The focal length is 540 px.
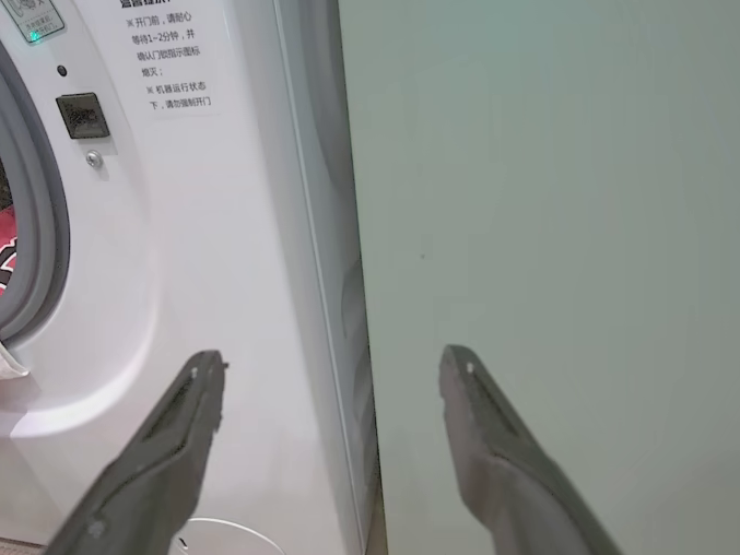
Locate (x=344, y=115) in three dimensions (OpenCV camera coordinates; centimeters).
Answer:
(-1.1, -7.1, 23.3)

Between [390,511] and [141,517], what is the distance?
0.37 meters

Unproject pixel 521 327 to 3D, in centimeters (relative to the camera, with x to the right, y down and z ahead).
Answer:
(7.8, 2.6, 27.9)

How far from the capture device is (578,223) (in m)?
0.24

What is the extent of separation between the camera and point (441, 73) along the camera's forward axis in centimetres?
21.0

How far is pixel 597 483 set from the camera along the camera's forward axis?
0.35m

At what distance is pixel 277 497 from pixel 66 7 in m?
0.35

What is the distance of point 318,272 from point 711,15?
0.656ft

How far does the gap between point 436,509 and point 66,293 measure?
0.986ft

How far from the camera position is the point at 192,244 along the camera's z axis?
0.27 metres

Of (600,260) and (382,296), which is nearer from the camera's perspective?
(600,260)

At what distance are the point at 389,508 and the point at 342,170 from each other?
27.1 cm

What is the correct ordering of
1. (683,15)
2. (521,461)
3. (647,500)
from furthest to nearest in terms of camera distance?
(647,500)
(683,15)
(521,461)

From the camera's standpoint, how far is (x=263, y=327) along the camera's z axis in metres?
0.30

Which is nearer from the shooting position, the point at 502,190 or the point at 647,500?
the point at 502,190

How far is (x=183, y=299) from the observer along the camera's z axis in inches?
11.51

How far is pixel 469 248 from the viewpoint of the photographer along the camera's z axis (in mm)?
256

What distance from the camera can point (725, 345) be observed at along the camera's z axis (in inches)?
10.70

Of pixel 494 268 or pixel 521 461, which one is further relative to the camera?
pixel 494 268

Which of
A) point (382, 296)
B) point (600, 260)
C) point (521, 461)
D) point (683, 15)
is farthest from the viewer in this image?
point (382, 296)

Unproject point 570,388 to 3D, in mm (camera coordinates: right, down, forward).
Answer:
(111, 62, 301)

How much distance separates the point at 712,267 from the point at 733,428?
117mm

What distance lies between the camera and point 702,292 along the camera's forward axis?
255 mm
